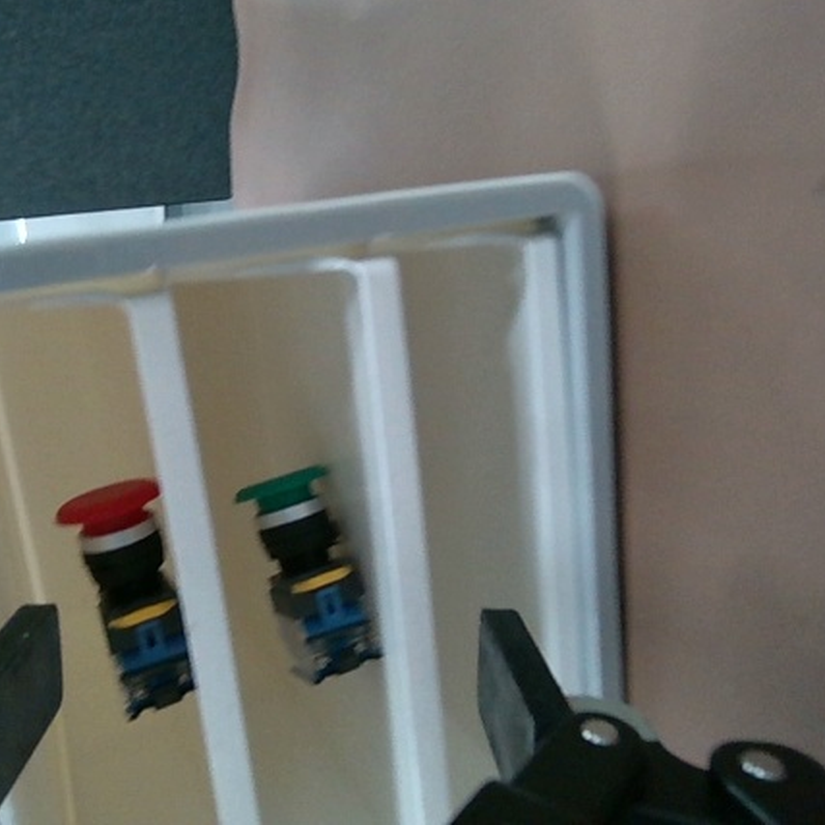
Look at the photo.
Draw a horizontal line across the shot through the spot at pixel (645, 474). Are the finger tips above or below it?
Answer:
Below
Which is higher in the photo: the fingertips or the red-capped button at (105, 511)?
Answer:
The red-capped button at (105, 511)
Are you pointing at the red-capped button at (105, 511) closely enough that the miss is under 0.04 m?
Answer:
Nope
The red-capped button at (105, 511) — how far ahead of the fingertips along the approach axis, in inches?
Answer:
Approximately 4.4 in
